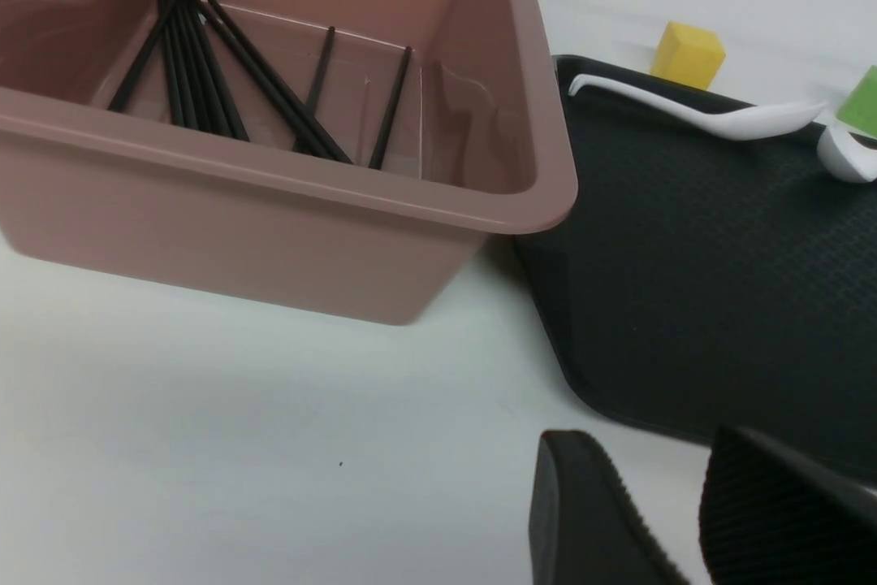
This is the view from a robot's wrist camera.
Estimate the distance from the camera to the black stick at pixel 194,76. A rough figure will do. 375 mm
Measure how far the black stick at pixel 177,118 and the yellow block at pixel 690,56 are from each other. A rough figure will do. 343 mm
